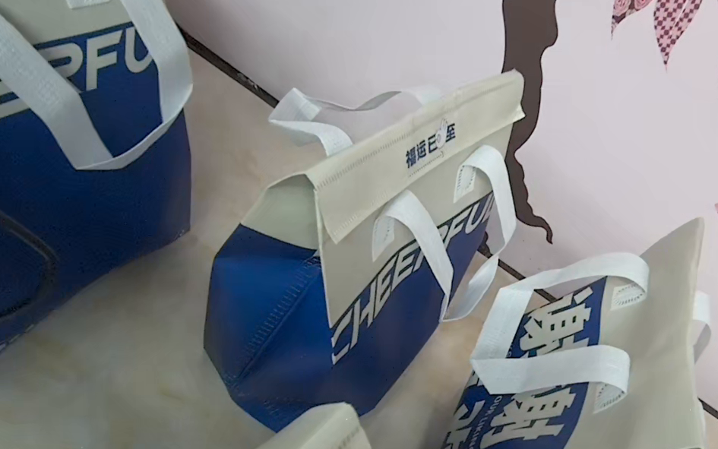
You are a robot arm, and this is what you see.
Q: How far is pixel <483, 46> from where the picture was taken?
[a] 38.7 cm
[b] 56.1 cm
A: [b] 56.1 cm
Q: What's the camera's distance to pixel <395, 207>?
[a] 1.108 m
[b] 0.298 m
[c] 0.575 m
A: [b] 0.298 m
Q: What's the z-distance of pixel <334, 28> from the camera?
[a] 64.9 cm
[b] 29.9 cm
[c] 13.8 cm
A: [a] 64.9 cm
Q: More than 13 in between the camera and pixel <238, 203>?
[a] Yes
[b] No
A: [a] Yes
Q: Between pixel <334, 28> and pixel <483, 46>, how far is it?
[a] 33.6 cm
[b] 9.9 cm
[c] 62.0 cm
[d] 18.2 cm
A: [d] 18.2 cm
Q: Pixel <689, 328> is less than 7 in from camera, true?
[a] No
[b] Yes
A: [a] No
